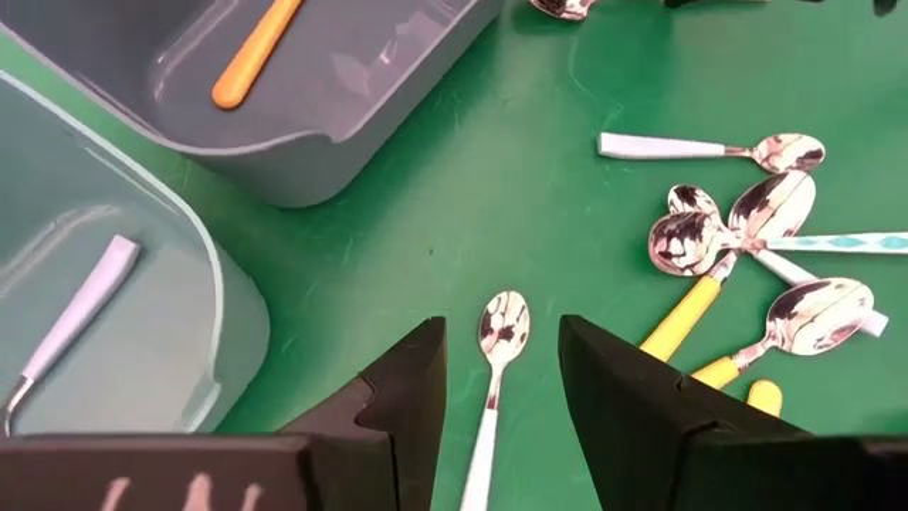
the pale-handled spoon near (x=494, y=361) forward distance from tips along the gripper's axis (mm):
139
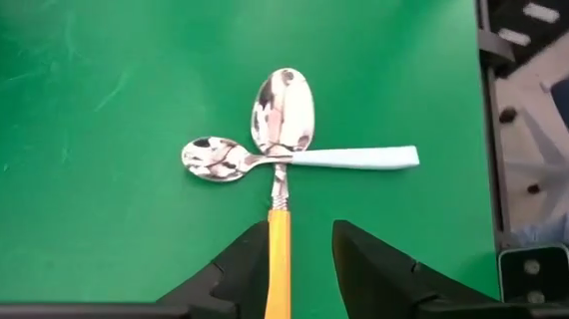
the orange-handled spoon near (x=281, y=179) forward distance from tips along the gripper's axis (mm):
96
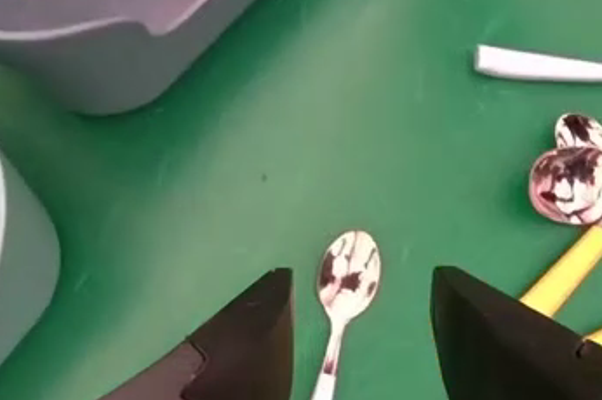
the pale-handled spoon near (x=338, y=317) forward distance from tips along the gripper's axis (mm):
141
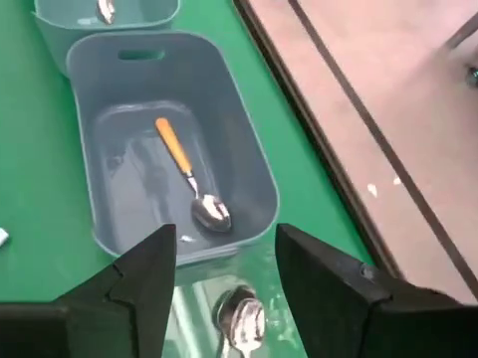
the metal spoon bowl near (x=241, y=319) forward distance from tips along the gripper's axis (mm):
178
